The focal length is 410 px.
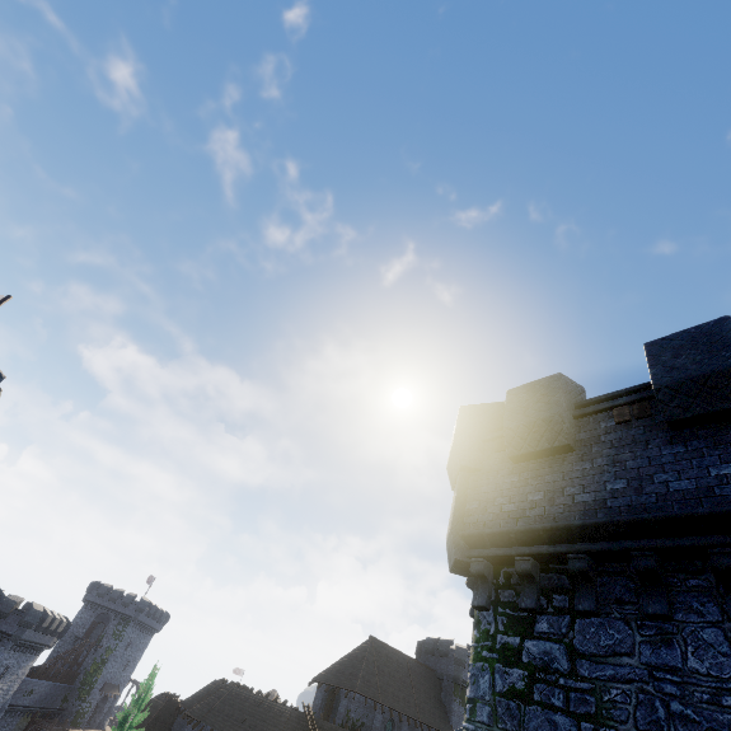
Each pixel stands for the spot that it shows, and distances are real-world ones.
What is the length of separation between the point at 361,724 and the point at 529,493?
142ft

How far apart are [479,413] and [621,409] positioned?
11.2 feet

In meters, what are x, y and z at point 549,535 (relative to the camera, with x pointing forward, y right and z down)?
(7.32, 3.37, 3.14)

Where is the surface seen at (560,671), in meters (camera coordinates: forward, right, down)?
(6.24, 3.05, 4.81)

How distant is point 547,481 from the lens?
803 centimetres

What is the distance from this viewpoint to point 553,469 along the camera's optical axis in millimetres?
8104

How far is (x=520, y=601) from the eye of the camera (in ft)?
23.6

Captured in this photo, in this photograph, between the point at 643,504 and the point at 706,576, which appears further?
the point at 643,504

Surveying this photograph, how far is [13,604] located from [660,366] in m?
63.7

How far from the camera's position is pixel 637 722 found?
5.28 metres

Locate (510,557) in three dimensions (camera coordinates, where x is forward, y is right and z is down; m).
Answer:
(7.70, 2.79, 3.71)

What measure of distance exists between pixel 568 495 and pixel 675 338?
11.5ft

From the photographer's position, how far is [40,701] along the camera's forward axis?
55032mm

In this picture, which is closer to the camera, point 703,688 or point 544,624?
point 703,688

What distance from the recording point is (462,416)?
10521 millimetres

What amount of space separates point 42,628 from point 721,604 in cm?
6513

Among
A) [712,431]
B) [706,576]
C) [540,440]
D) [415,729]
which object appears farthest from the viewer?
[415,729]

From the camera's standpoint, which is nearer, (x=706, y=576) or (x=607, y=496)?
(x=706, y=576)

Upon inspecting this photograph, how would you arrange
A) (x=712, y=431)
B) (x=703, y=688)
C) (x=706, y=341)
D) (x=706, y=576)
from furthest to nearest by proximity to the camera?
1. (x=706, y=341)
2. (x=712, y=431)
3. (x=706, y=576)
4. (x=703, y=688)

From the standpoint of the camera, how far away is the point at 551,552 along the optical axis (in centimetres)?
715

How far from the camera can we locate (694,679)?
16.9 ft

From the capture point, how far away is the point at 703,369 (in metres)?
6.70

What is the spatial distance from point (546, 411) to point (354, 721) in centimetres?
4368
